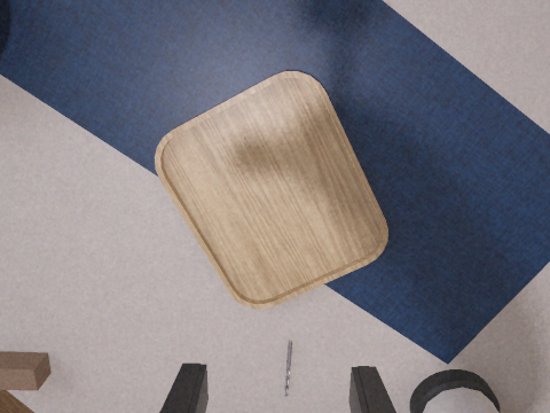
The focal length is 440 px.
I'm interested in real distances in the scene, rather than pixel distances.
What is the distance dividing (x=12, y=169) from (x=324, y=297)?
1.063 feet

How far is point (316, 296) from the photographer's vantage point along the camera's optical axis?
0.448m

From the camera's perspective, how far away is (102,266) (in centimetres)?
44.0

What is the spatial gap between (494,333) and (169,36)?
1.403ft

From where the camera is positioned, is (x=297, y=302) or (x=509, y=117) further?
(x=297, y=302)

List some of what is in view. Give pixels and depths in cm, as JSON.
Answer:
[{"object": "box", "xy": [13, 371], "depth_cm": 44.5}, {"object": "tray", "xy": [273, 191], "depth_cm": 41.0}]

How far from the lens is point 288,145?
1.301 ft

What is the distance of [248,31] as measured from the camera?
0.370 meters

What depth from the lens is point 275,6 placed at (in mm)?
364

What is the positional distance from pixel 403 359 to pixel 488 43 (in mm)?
318

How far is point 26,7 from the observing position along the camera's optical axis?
1.201 feet

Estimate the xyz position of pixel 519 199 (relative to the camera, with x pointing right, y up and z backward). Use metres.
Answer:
(0.228, 0.007, -0.413)

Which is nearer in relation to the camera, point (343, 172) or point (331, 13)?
point (331, 13)

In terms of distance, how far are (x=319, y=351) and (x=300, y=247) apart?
0.404 ft

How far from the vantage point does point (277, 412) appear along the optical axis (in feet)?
1.619

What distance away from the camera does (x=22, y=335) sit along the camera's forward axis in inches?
18.35

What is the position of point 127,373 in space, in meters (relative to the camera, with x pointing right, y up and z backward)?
(-0.160, -0.182, -0.479)

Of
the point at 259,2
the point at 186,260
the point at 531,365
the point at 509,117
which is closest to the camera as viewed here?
the point at 259,2
